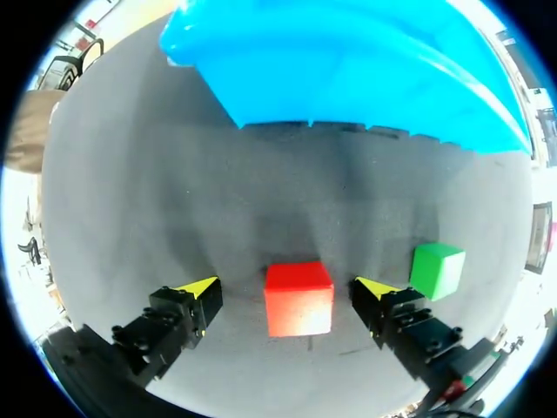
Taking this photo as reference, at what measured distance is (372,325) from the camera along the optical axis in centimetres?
6.7

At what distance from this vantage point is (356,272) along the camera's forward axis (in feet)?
0.330

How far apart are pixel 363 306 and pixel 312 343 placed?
54 millimetres

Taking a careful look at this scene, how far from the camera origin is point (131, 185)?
0.091 meters

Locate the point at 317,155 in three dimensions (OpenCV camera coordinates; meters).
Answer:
(0.016, -0.031, 0.093)

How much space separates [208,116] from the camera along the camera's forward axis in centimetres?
9.0

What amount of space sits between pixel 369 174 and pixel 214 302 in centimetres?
11.4

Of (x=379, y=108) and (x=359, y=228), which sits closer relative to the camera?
(x=379, y=108)

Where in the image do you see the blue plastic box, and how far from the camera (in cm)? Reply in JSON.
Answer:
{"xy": [365, 97], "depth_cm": 5.4}

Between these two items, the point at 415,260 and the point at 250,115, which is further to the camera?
the point at 415,260

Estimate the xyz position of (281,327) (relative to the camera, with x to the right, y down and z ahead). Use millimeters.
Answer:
(-2, 54, 74)

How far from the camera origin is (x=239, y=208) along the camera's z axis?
0.095m

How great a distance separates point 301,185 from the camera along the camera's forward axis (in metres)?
0.095

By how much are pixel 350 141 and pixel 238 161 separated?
0.206 ft

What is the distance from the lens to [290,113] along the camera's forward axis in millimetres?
76

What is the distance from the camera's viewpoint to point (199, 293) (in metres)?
0.075

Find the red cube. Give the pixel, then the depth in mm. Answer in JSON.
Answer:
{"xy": [298, 299], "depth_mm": 73}

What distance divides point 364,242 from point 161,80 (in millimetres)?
180

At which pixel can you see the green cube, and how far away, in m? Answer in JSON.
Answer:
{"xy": [436, 269], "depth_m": 0.078}
